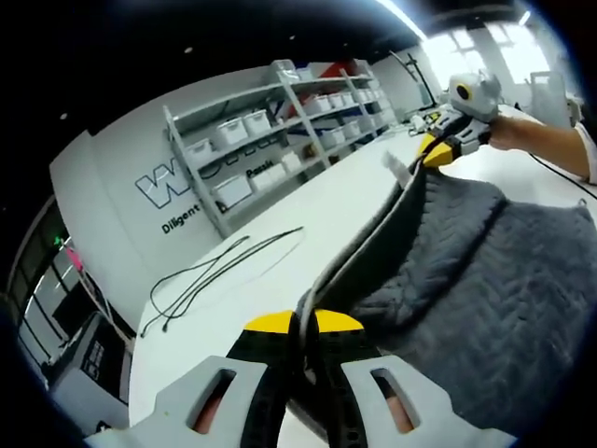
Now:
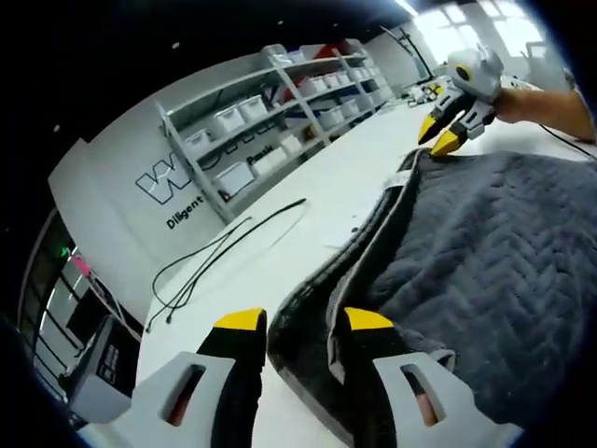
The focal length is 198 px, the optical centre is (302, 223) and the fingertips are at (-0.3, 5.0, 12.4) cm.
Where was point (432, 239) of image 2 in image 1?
[413, 268]
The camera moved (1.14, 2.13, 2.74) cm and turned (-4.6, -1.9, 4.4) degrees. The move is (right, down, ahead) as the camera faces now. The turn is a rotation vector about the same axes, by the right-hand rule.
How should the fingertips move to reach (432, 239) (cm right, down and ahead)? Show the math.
In image 1: (413, 268)
Lens distortion: too large to triangulate
Estimated depth ≈ 14.3 cm
Right of the camera ≈ 11.2 cm
Down from the camera ≈ 1.4 cm
From the fingertips = (right, down, depth) − fingertips = (11.2, 1.4, 14.3) − (-0.3, 5.0, 12.4) = (11.5, -3.6, 1.9) cm
Is that point where the fingertips would close? no
